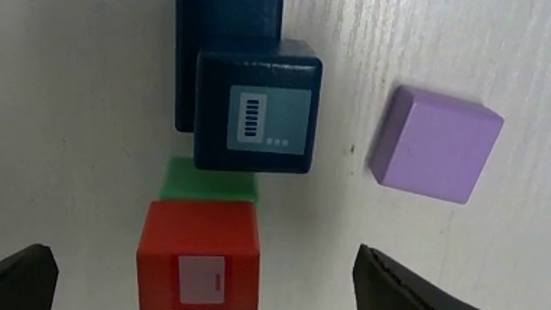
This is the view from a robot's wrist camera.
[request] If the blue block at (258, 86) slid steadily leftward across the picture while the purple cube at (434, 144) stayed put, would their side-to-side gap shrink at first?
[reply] No
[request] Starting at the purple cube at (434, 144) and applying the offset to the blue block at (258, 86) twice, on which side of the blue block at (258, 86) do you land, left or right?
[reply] Left
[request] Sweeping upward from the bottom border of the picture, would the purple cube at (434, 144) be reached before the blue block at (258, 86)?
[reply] Yes
